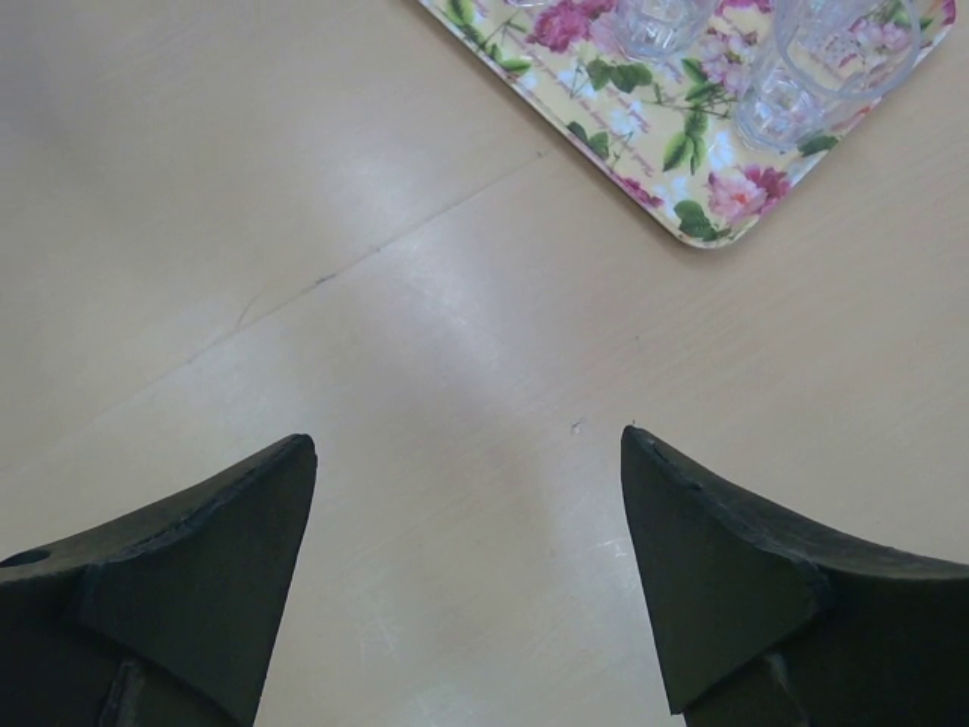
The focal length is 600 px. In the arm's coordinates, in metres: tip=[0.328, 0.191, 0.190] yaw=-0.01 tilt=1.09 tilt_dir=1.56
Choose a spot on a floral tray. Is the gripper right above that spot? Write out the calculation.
Floral tray: pixel (651, 121)
Going straight down, the gripper lands at: (480, 472)
Error right in the picture ≈ 0.096 m
Error up in the picture ≈ 0.191 m
Picture right, in the arm's axes = (cos(yaw), sin(yaw)) = (cos(-0.01), sin(-0.01)) = (1.000, -0.010)
Picture up, in the arm's axes = (-sin(yaw), cos(yaw)) = (0.010, 1.000)
Move = error right · picture right + error up · picture up = 0.096 · (1.000, -0.010) + 0.191 · (0.010, 1.000) = (0.098, 0.190) m
Target = tip + move = (0.328, 0.191) + (0.098, 0.190) = (0.426, 0.381) m
Length of the move = √(0.098² + 0.190²) = 0.214 m
Lined up (within 0.02 m)? 0.214 ≥ 0.02, so no
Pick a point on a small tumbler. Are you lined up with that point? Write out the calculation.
Small tumbler: pixel (654, 29)
Going straight down, the gripper lands at: (480, 472)
Error right in the picture ≈ 0.102 m
Error up in the picture ≈ 0.248 m
Picture right, in the arm's axes = (cos(yaw), sin(yaw)) = (cos(-0.01), sin(-0.01)) = (1.000, -0.010)
Picture up, in the arm's axes = (-sin(yaw), cos(yaw)) = (0.010, 1.000)
Move = error right · picture right + error up · picture up = 0.102 · (1.000, -0.010) + 0.248 · (0.010, 1.000) = (0.104, 0.247) m
Target = tip + move = (0.328, 0.191) + (0.104, 0.247) = (0.432, 0.438) m
Length of the move = √(0.104² + 0.247²) = 0.268 m
Lined up (within 0.02 m)? 0.268 ≥ 0.02, so no
